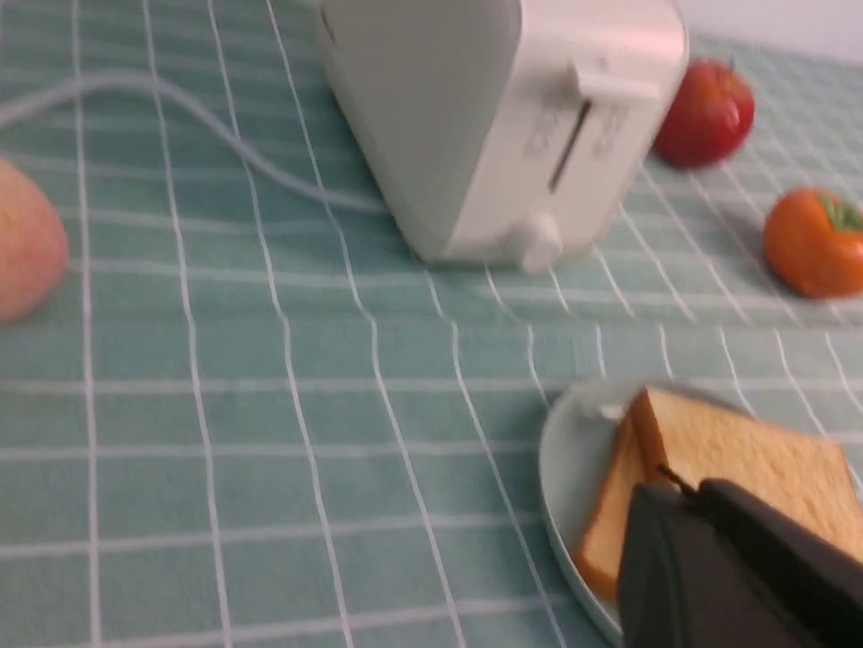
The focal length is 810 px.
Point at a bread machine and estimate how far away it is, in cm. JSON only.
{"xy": [475, 117], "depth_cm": 41.3}
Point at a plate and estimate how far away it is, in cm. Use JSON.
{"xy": [562, 454], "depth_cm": 42.3}
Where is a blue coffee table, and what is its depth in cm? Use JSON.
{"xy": [240, 404], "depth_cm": 37.8}
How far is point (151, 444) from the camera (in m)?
0.35
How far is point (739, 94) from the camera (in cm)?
63.5
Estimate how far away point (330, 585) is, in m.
0.34
